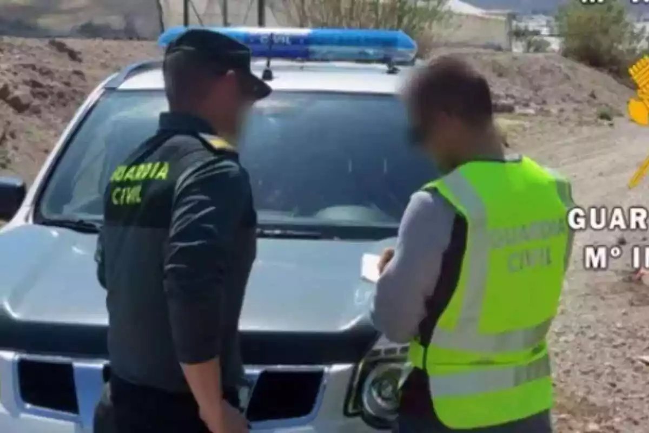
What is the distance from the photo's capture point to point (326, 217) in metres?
4.06

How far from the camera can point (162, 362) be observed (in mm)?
2504

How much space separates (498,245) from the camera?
2.51 meters

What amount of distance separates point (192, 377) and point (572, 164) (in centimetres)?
1492

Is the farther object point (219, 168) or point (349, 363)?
point (349, 363)

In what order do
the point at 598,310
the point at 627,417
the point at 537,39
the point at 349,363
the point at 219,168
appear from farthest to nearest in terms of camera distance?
the point at 537,39 → the point at 598,310 → the point at 627,417 → the point at 349,363 → the point at 219,168

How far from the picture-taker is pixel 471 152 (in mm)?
2557

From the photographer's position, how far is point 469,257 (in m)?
2.49

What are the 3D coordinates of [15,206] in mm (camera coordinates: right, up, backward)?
(-1097, 36, -4203)

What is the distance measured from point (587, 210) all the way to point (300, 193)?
26.7 ft

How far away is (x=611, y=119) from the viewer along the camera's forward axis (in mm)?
24734

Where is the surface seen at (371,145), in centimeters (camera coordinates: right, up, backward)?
(17, 26, -438)

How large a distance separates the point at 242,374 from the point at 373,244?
4.24 feet

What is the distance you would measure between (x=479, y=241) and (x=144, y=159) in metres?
0.74

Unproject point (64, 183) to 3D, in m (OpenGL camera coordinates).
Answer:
(-0.94, 0.12, -4.29)

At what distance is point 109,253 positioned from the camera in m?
2.60

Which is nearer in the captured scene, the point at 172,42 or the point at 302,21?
the point at 172,42

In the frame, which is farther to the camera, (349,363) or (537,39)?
(537,39)

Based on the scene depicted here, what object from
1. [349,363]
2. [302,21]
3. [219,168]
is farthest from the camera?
[302,21]

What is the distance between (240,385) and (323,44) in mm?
2546

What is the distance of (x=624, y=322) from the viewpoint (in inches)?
272

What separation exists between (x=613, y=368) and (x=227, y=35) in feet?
12.6

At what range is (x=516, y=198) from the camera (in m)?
2.55
